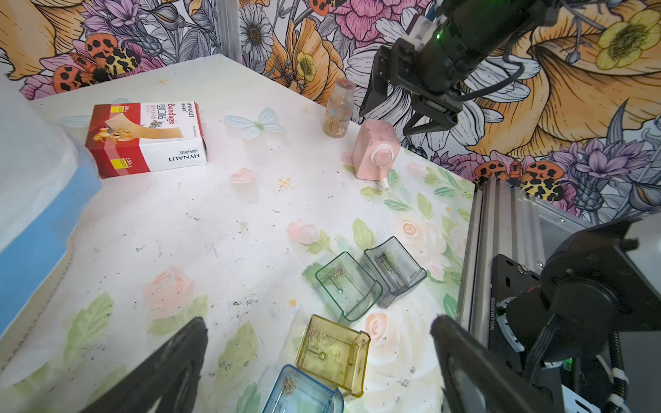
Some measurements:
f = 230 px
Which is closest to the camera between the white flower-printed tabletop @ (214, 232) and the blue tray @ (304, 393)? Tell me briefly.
That's the blue tray.
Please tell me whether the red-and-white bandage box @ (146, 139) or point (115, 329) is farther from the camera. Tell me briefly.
It would be the red-and-white bandage box @ (146, 139).
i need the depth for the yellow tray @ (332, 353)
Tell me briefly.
Around 23.3 cm.
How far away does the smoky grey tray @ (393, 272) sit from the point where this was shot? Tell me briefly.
Roughly 30.3 cm from the viewpoint.
